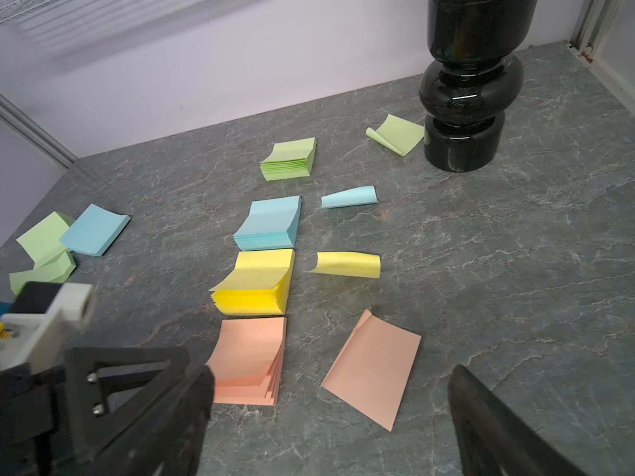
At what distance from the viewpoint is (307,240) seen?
35.3 cm

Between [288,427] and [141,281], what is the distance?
29.4 centimetres

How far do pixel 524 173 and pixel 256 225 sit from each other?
34.1cm

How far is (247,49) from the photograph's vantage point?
0.50 meters

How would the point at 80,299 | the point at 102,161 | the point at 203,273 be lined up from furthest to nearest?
the point at 102,161
the point at 203,273
the point at 80,299

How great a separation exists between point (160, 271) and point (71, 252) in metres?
0.23

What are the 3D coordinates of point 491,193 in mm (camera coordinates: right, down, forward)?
(207, -49, 306)

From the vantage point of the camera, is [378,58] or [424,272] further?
[378,58]

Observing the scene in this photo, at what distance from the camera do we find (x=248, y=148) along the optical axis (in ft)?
1.69

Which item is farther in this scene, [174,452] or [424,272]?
[424,272]

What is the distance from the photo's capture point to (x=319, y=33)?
46.1 centimetres

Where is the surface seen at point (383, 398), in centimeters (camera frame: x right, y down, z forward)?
(5.7, 12.8, 22.9)

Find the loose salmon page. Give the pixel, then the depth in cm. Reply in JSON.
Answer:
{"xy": [374, 367], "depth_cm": 24.4}

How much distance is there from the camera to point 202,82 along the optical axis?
1.836ft

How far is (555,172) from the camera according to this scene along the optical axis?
0.973 feet

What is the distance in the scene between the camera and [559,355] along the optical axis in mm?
210

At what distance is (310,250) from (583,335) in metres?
0.27

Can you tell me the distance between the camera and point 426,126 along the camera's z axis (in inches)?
13.33
